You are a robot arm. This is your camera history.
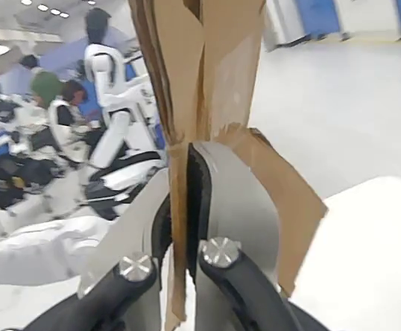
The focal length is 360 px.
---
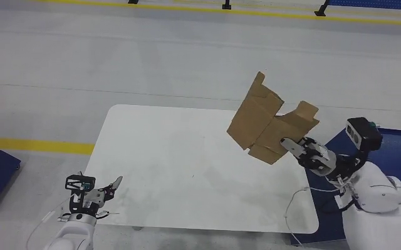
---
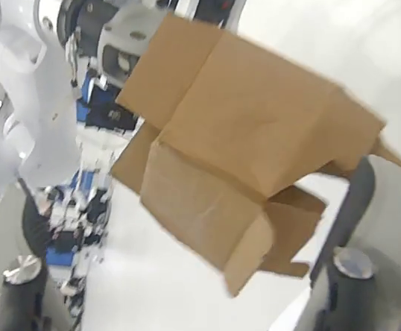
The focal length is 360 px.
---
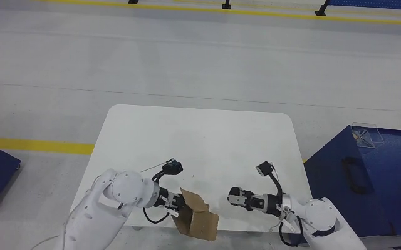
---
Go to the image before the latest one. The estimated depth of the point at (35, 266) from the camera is 0.08 meters.
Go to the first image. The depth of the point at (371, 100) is 3.24 meters.
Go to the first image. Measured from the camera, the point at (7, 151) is 3.91 meters away.
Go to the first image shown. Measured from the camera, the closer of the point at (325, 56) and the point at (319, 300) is the point at (319, 300).
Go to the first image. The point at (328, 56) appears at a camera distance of 5.04 meters.
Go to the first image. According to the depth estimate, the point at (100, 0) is 6.67 meters from the camera.
